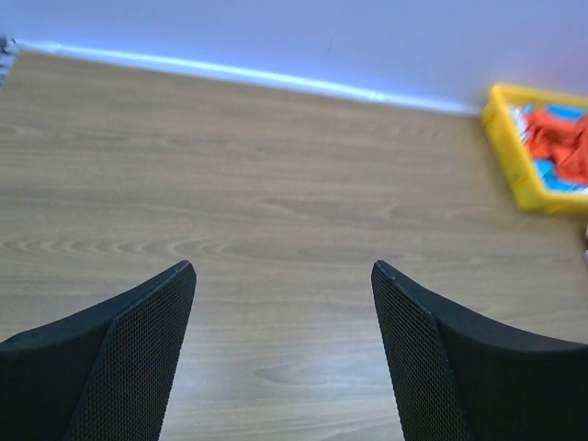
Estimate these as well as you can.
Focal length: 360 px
Input: Which lies at the greater depth: the point at column 160, row 113 or the point at column 40, row 297?
[A] the point at column 40, row 297
[B] the point at column 160, row 113
Output: [B] the point at column 160, row 113
Input: Is the point at column 230, row 422 at less than 20 cm from the camera?
[A] Yes
[B] No
Output: [B] No
Input: What depth does the camera see the point at column 77, row 398 at?
[A] 13.2 cm
[B] 7.2 cm
Output: [B] 7.2 cm
Input: Say how far the point at column 356, row 159 is from the point at column 77, row 398.
[A] 53.5 cm
[B] 32.5 cm
[C] 88.3 cm
[D] 145.5 cm
Output: [A] 53.5 cm
Input: From the camera's point of view, how much farther is the point at column 356, row 159 than the point at column 137, row 258?
[A] 7.6 cm
[B] 15.2 cm
Output: [B] 15.2 cm
Input: Please determine how far apart the point at column 230, row 422 and the point at column 72, row 126 are.
[A] 42.9 cm
[B] 70.2 cm
Output: [A] 42.9 cm
Input: How far from the point at column 40, row 297 is the point at column 137, row 258?
[A] 6.7 cm
[B] 10.1 cm
Output: [B] 10.1 cm
Input: How far does the point at column 72, row 126 lie from the point of view of this shot?
[A] 311.0 cm
[B] 90.3 cm
[C] 48.6 cm
[D] 167.5 cm
Output: [C] 48.6 cm
